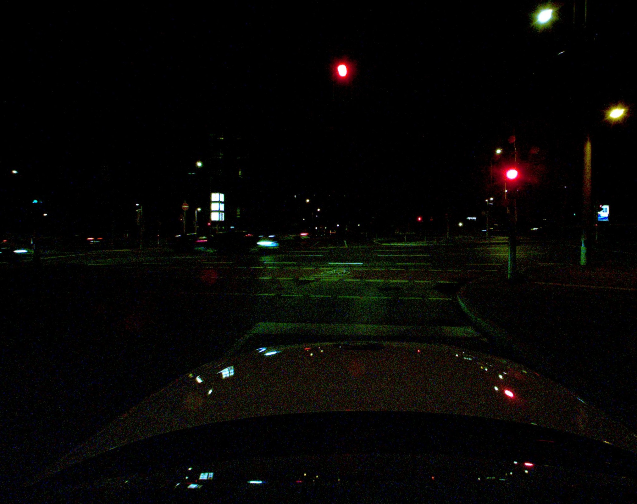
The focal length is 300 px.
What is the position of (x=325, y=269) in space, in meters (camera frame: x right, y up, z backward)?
(0.29, -0.64, -11.60)

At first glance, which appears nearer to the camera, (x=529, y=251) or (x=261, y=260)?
(x=261, y=260)

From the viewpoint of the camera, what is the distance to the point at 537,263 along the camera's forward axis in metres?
12.2

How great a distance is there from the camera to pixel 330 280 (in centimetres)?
923

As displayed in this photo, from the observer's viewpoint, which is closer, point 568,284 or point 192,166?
point 568,284

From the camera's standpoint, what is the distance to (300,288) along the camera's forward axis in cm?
820

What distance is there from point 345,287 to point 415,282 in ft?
6.98

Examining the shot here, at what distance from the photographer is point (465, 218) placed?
58.7 m

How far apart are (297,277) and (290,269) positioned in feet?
6.88

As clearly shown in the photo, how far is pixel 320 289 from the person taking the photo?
7.73 metres

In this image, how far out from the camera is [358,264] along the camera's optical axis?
1314 cm

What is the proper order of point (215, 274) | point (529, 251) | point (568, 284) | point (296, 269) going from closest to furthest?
point (568, 284)
point (215, 274)
point (296, 269)
point (529, 251)

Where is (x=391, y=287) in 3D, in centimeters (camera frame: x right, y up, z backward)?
(194, -93, -800)

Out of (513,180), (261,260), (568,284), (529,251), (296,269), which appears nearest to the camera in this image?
(568,284)

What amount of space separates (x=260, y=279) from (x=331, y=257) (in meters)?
6.76

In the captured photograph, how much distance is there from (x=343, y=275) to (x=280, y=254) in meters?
9.29

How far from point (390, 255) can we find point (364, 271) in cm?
594

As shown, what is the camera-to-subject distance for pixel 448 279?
9064 mm

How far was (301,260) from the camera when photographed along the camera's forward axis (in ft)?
49.2

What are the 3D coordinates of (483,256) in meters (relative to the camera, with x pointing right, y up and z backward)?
(8.48, -0.28, -14.90)

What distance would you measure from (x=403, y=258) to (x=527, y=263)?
544 centimetres

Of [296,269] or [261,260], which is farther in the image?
[261,260]

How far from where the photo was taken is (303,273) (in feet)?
34.9
